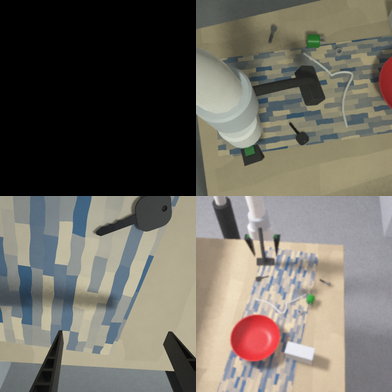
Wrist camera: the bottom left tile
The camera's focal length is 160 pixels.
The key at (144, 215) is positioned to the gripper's right.
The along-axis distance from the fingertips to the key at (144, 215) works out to 0.041 m.
